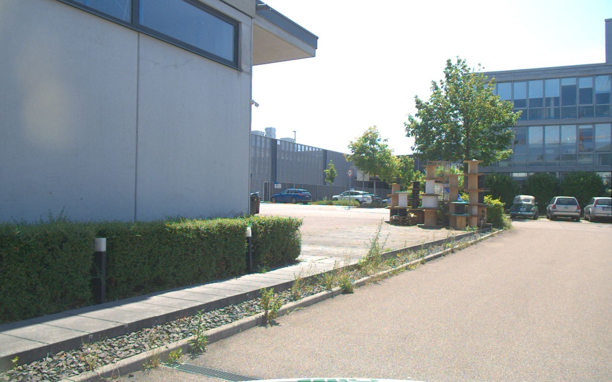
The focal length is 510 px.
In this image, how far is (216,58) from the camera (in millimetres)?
9741

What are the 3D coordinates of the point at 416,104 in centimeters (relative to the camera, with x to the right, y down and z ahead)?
(741, -558, 3610)

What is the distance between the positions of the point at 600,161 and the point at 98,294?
1670 inches

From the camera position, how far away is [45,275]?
5335 mm

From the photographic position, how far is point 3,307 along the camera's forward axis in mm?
4992

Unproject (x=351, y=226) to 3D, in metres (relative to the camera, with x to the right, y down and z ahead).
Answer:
(1.70, 1.52, 21.39)

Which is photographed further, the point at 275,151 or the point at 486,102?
the point at 275,151

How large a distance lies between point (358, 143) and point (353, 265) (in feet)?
118

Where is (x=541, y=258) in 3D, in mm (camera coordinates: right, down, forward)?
(5797, 1683, 12929)

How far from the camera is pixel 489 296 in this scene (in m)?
7.89

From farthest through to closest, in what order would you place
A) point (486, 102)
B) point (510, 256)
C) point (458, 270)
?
point (486, 102) > point (510, 256) > point (458, 270)

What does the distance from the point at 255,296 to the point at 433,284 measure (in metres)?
3.60

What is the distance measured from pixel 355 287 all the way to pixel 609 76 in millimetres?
40257

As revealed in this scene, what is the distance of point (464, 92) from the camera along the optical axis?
34159 millimetres

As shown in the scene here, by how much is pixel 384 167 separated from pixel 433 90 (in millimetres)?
9665

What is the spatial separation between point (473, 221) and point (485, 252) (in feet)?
27.3

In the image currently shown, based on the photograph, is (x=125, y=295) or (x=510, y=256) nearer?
(x=125, y=295)

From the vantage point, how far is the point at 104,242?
6.02 metres

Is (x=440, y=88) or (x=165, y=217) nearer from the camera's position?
(x=165, y=217)

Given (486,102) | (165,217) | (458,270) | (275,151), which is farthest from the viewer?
(275,151)

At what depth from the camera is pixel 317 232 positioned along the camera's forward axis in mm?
18113

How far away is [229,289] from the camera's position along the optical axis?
23.0 feet

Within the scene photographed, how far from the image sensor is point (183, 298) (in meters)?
6.41
